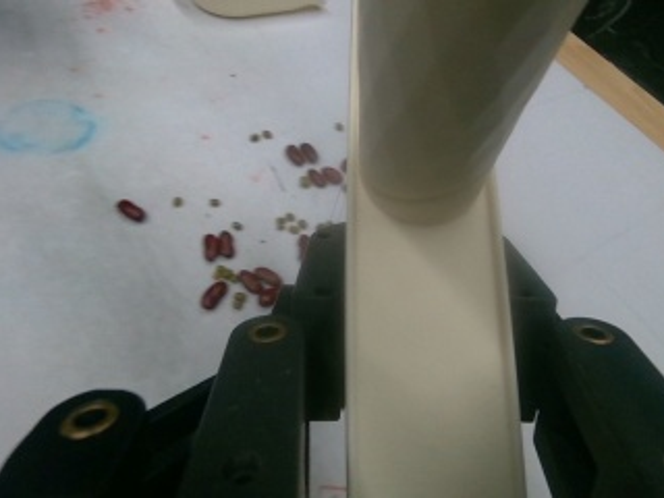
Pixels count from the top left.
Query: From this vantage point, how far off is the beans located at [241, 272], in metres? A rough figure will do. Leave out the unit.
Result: 0.23
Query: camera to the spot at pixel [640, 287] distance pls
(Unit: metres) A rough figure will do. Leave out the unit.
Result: 0.26
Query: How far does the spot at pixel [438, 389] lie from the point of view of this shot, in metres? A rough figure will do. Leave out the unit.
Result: 0.07
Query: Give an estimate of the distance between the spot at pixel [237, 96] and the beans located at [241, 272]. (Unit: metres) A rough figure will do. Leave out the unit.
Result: 0.14
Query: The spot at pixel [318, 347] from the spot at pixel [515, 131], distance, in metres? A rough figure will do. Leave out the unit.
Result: 0.30
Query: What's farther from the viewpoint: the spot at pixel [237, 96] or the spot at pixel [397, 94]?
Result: spot at pixel [237, 96]
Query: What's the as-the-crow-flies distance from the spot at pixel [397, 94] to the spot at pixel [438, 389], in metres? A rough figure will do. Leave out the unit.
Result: 0.05
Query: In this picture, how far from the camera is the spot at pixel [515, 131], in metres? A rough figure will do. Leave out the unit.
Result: 0.32
